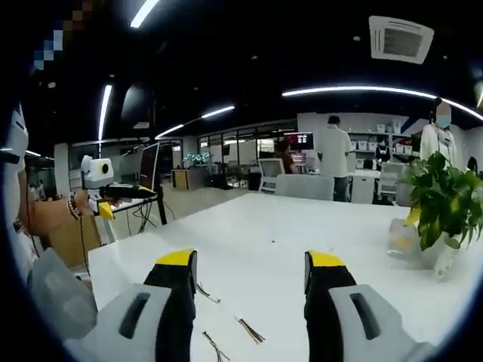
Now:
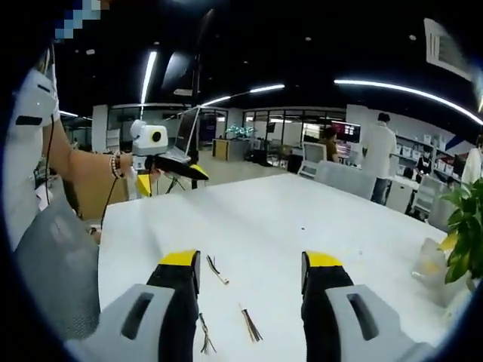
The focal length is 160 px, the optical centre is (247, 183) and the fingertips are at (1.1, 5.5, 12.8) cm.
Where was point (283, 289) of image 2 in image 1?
[272, 296]
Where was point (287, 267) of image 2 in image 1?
[268, 277]
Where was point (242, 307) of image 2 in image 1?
[238, 318]
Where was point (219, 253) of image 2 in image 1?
[205, 277]
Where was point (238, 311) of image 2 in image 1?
[235, 322]
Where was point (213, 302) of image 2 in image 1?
[211, 320]
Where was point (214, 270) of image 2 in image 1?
[203, 293]
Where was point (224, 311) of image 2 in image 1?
[223, 325]
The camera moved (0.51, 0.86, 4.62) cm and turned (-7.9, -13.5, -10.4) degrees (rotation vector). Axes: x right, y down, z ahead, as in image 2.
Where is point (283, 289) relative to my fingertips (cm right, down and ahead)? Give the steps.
Same point in image 1: (272, 296)
Lens distortion: too large to triangulate
Depth by eye ≈ 26.0 cm
Right of the camera ≈ 7.1 cm
Down from the camera ≈ 21.1 cm
From the fingertips = (right, down, depth) - fingertips = (7.1, 21.1, 26.0) - (1.1, 5.5, 12.8) = (6.0, 15.6, 13.2) cm
Would closing now pinch that exact spot? no
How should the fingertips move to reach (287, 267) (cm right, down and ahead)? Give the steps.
Same point in image 1: (268, 277)
Lens distortion: too large to triangulate
Depth by eye ≈ 32.3 cm
Right of the camera ≈ 9.2 cm
Down from the camera ≈ 19.2 cm
From the fingertips = (right, down, depth) - fingertips = (9.2, 19.2, 32.3) - (1.1, 5.5, 12.8) = (8.1, 13.7, 19.5) cm
Would closing now pinch that exact spot? no
